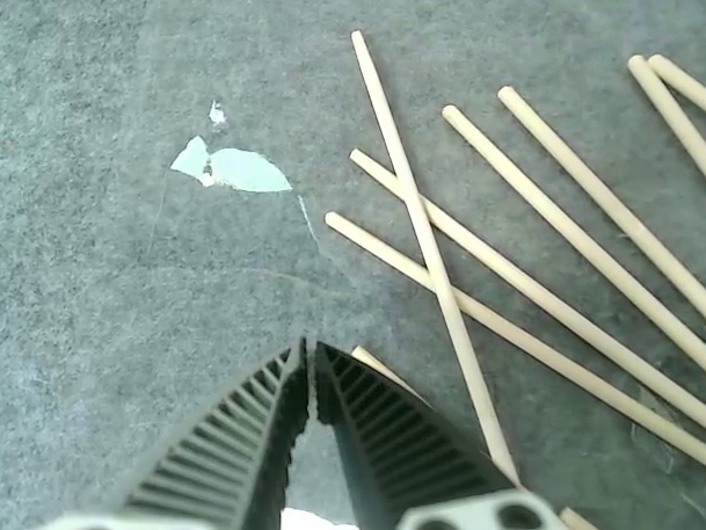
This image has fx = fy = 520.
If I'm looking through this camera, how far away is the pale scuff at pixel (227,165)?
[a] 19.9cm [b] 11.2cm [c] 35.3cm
a
